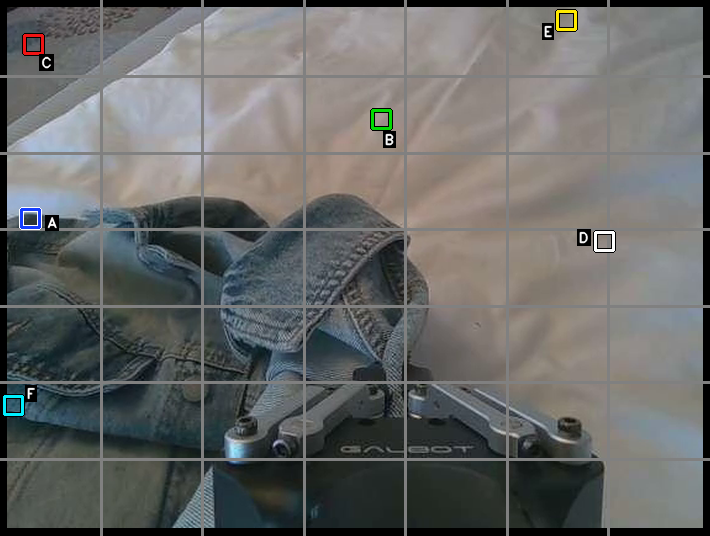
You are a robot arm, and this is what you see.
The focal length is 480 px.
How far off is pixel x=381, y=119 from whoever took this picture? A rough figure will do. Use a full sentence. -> In this image, the depth of pixel x=381, y=119 is roughly 52 cm.
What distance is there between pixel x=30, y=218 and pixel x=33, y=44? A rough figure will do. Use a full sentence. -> Pixel x=30, y=218 and pixel x=33, y=44 are 253 cm apart.
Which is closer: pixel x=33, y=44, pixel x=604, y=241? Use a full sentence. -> Measured from the camera, the closer of pixel x=33, y=44 and pixel x=604, y=241 is pixel x=604, y=241.
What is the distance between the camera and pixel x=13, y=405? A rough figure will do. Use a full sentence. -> Measured from the camera, pixel x=13, y=405 is 30 cm away.
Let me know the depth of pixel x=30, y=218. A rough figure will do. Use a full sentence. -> Pixel x=30, y=218 has a depth from the camera of 39 cm.
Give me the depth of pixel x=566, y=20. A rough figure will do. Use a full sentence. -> The depth at pixel x=566, y=20 is 61 cm.
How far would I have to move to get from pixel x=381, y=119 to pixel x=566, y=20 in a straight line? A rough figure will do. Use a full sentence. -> The estimated distance from pixel x=566, y=20 to pixel x=381, y=119 is 31 cm.
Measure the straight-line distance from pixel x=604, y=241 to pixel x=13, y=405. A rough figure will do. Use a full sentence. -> In the real scene, pixel x=604, y=241 and pixel x=13, y=405 are separated by 44 cm, point to point.
